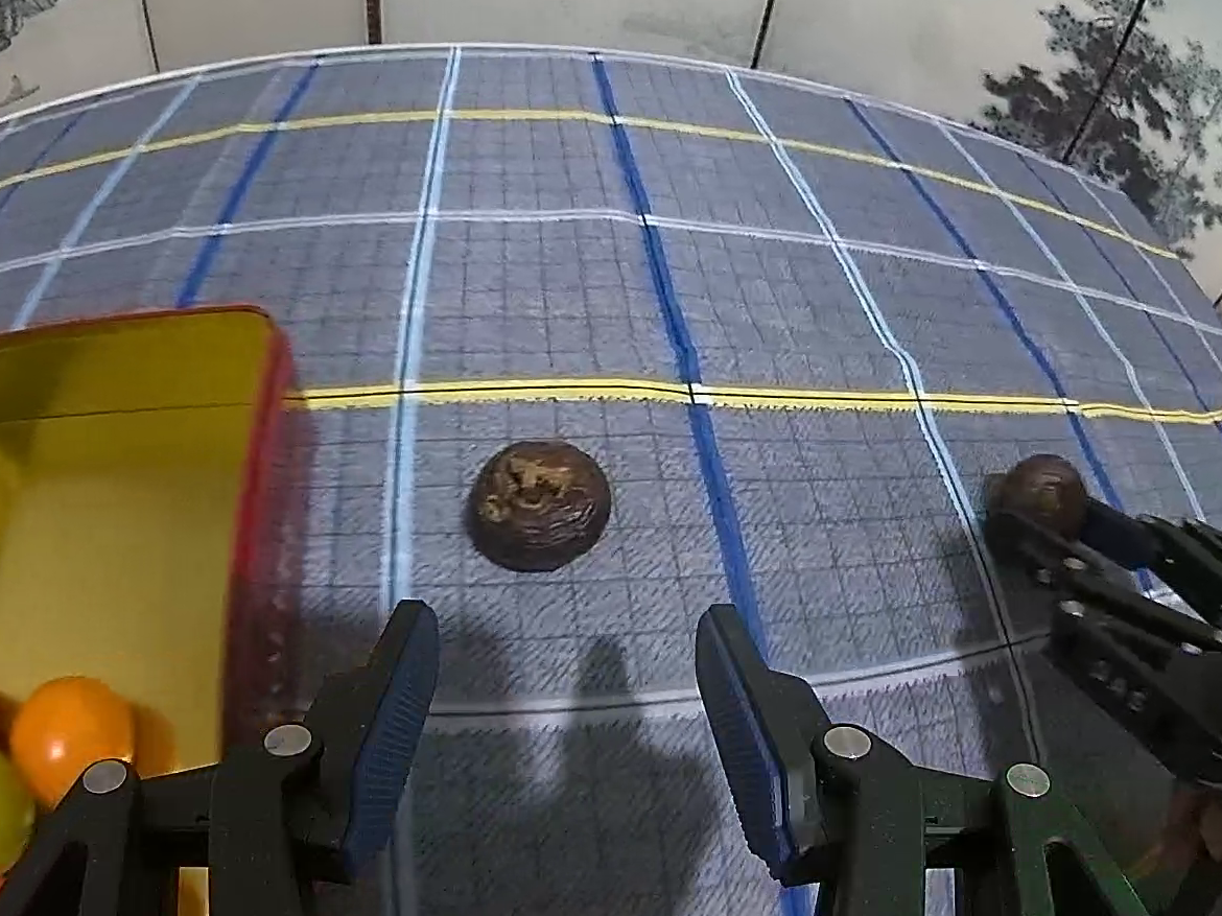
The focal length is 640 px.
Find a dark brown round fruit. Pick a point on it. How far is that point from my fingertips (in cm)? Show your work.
Where the fingertips would meet: pixel (560, 615), depth ≈ 13.1 cm
Dark brown round fruit: pixel (540, 502), depth ≈ 17.4 cm
Forward = object depth − fingertip depth = 17.4 − 13.1 = 4.3 cm
Right of the fingertips ≈ -0.6 cm
Down from the fingertips ≈ -2.0 cm
Distance = √(forward² + right² + down²) = √(4.3² + (-0.6)² + (-2.0)²) = 4.8 cm
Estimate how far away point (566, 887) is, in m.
0.135
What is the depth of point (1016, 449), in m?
0.233
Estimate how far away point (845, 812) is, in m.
0.065
